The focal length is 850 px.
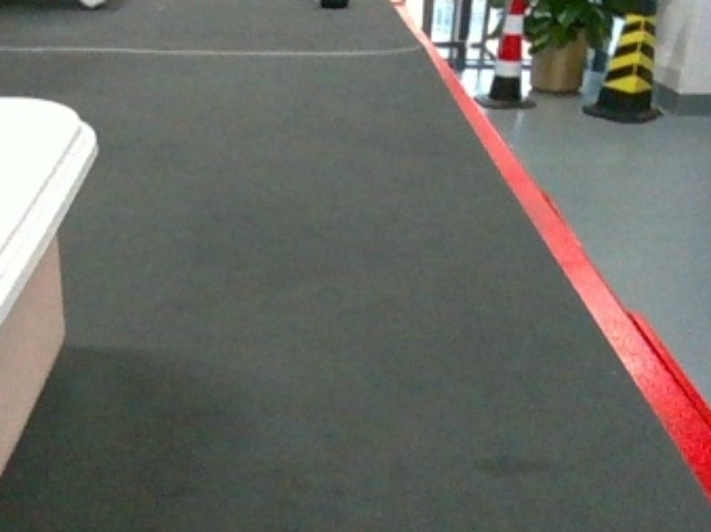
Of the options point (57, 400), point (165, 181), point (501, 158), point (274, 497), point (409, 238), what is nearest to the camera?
point (274, 497)

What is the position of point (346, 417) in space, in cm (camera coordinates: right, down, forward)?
(-0.6, 9.1, 50.2)

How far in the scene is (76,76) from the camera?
132.4 centimetres

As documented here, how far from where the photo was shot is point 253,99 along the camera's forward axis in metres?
1.22

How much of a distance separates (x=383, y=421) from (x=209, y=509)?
0.421 ft

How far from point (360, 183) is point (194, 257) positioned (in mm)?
252

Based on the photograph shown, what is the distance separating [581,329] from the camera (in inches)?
24.68

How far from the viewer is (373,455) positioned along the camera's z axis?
469mm

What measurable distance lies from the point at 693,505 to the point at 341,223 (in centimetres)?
43.4

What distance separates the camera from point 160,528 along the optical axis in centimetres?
40.1

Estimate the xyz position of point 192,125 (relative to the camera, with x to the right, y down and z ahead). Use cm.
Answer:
(-20.8, -17.7, 108.5)

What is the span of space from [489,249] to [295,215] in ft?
0.61

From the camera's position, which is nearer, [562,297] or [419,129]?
[562,297]

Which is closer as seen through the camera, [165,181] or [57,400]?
[57,400]

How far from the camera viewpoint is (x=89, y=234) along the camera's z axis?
75.0 cm

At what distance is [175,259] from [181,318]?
0.365 feet

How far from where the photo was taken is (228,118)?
1.12 m

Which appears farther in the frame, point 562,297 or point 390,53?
point 390,53

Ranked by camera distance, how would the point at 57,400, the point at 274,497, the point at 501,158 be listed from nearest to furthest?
the point at 274,497 < the point at 57,400 < the point at 501,158

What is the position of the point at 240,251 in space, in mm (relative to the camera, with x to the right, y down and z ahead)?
(-100, -12, 730)

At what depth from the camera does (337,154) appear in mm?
1001

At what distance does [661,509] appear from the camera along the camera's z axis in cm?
43.9

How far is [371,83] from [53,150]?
0.96 meters
